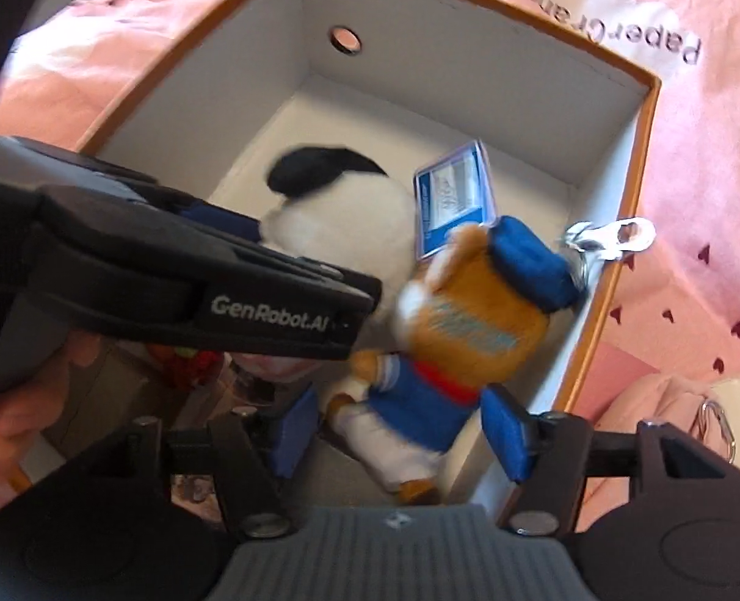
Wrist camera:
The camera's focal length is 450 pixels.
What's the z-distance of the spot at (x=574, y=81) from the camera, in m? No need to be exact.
0.21

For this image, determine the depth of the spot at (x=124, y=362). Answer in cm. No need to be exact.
20

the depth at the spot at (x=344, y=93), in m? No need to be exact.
0.31

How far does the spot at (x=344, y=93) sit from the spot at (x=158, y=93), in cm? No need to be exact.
15

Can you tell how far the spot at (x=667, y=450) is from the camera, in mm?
74

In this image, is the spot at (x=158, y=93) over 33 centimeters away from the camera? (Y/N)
N

